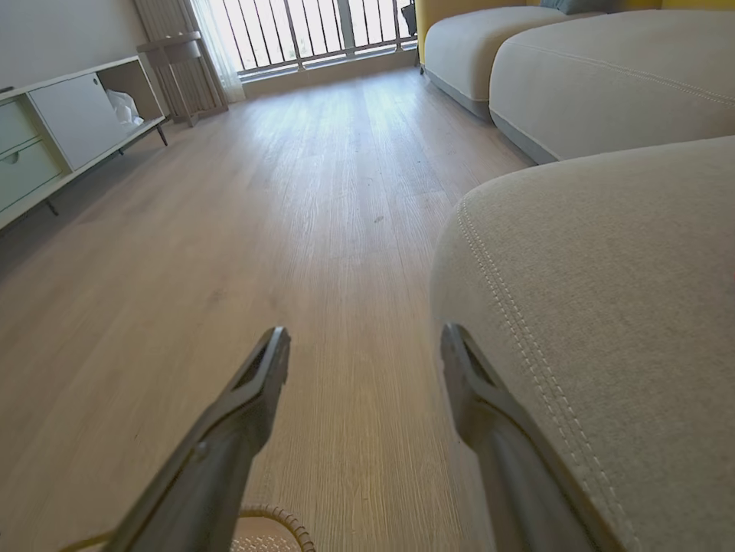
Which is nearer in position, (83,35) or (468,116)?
(468,116)

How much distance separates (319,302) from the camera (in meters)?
0.847

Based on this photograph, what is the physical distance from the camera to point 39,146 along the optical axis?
1.417 m

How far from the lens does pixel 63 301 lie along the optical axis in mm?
1051

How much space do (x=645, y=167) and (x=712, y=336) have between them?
206 millimetres

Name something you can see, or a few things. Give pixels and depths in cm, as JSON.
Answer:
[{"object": "low white cabinet", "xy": [9, 146], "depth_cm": 128.8}, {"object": "grey seat", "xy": [637, 253], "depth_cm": 25.1}]

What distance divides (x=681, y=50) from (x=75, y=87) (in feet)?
6.902

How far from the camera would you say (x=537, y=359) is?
232 mm

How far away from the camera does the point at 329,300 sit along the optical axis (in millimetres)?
846

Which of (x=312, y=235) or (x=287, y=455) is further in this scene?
(x=312, y=235)

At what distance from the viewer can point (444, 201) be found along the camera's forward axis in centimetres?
112.8

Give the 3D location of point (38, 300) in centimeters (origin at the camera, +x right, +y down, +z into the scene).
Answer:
(-96.6, 7.1, 108.4)

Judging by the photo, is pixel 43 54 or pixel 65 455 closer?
pixel 65 455

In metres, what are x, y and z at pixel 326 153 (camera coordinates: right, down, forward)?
(-0.176, -0.532, 1.668)

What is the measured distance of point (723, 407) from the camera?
0.537 feet

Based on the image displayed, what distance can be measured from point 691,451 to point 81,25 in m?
2.957

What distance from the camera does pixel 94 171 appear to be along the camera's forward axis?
2.171 meters

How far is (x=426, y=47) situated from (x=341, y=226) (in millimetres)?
1652
